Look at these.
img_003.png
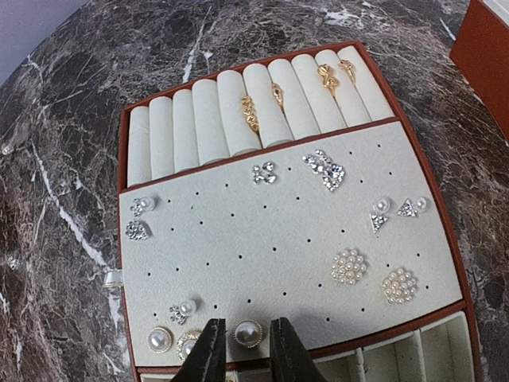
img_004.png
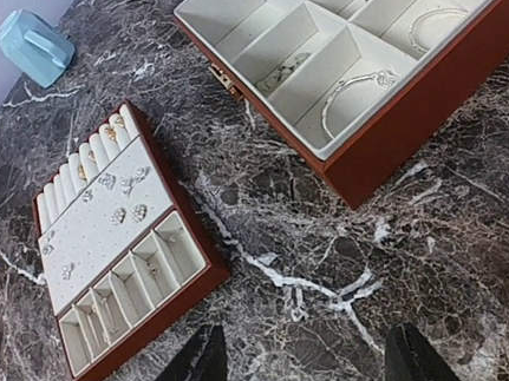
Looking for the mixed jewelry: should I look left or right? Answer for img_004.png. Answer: left
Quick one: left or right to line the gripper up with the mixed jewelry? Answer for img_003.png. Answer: right
